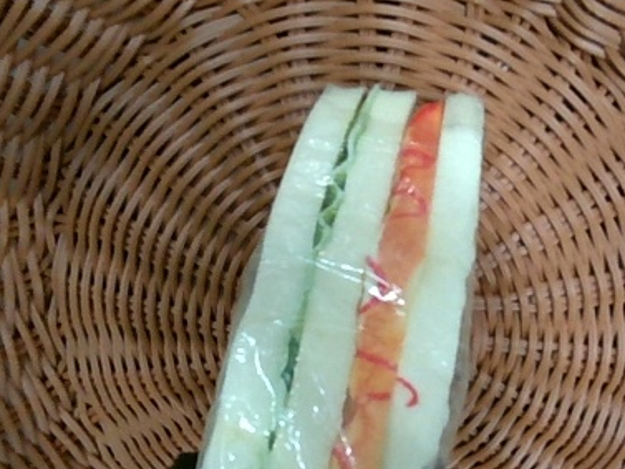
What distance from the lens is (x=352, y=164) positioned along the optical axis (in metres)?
0.159

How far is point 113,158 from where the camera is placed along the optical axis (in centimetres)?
21.8

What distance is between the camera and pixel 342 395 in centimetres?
13.2

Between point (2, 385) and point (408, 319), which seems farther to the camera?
point (2, 385)

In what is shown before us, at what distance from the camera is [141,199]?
0.718 ft

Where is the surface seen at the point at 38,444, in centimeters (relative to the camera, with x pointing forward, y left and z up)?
(22.8, 9.6, -7.4)

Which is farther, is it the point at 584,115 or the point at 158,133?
the point at 158,133

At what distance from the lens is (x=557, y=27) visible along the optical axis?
0.617 feet

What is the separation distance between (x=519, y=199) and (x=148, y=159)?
120 millimetres

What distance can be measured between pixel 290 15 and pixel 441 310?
108mm

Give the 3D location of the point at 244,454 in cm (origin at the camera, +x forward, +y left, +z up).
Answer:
(12.6, 1.3, -4.4)

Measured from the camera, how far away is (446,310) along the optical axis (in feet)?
0.470

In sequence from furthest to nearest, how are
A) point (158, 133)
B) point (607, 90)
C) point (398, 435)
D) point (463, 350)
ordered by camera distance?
point (158, 133), point (607, 90), point (463, 350), point (398, 435)

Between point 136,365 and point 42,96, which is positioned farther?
point 136,365

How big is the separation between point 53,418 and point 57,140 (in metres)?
0.097

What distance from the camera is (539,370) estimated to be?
20.6 centimetres

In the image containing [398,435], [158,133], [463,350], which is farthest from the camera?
[158,133]

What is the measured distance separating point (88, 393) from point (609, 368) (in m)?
0.181

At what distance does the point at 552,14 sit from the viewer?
0.186m

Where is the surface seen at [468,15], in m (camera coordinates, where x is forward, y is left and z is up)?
(0.194, -0.047, 0.065)

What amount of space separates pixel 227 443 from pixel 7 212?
131 mm

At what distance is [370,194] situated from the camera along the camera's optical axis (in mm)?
154

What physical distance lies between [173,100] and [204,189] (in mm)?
30
